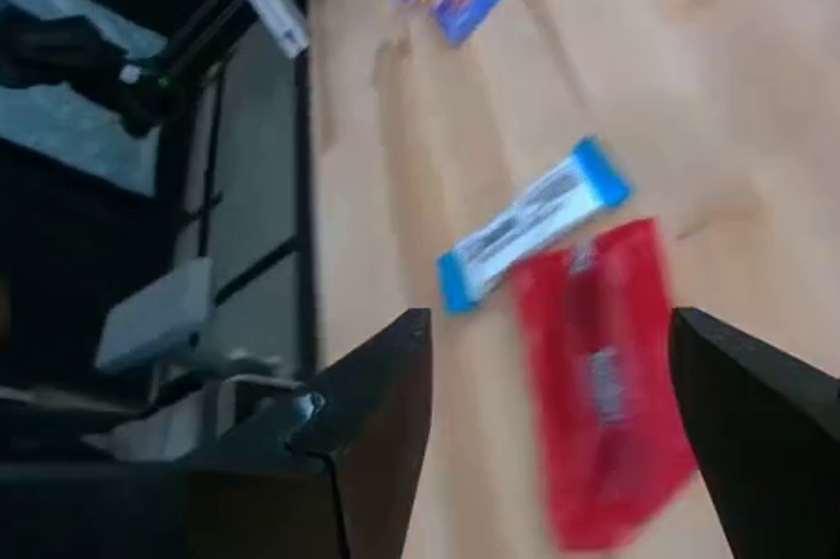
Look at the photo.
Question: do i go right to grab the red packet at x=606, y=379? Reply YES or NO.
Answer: YES.

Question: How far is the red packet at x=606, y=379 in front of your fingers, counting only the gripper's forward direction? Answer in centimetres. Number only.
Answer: 8.3

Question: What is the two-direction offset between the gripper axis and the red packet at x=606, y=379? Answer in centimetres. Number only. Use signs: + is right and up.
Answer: (2.2, -6.3)

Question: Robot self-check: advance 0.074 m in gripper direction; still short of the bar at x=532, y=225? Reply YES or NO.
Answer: YES.

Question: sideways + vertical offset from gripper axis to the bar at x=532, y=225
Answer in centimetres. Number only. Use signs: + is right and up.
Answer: (-0.2, -2.7)

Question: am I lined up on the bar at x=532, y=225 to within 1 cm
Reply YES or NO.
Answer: NO.

